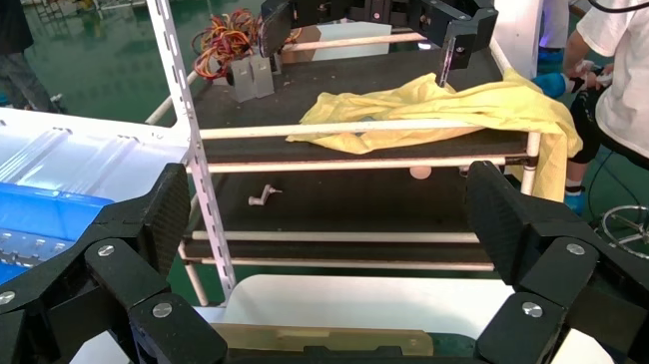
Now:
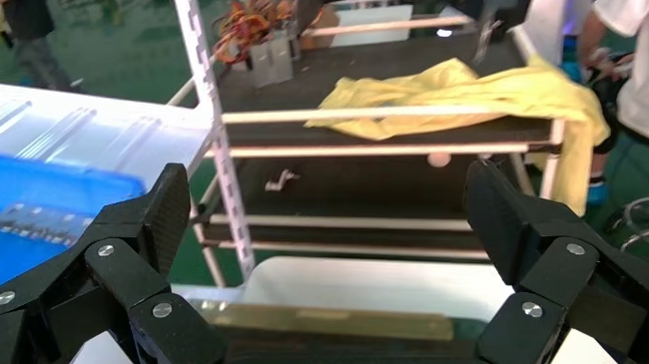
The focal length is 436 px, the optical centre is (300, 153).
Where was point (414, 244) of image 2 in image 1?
[397, 258]
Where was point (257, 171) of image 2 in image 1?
[237, 187]
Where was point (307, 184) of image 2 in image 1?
[288, 200]
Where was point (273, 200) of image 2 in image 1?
[254, 216]
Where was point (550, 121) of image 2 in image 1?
[526, 133]
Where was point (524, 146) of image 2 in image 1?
[502, 158]
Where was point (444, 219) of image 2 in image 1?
[426, 232]
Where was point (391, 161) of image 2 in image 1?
[372, 175]
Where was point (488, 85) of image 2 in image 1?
[466, 99]
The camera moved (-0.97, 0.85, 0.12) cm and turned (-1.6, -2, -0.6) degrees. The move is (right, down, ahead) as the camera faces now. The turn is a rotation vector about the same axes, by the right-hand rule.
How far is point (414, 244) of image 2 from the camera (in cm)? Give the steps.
Same point in image 1: (397, 258)
Lens distortion: small
With the camera's turn undone = (397, 258) rotated by (1.6, 2, 0.6) degrees = (411, 247)
Parallax in x = 411 - 414 = -3 px, too small to triangulate
Estimated depth ≈ 141.0 cm
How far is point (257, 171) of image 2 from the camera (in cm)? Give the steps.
Same point in image 1: (237, 187)
Lens distortion: small
With the camera's turn undone = (237, 187) rotated by (1.6, 2, 0.6) degrees = (252, 174)
Parallax in x = 252 - 257 = -5 px, too small to triangulate
Estimated depth ≈ 173.8 cm
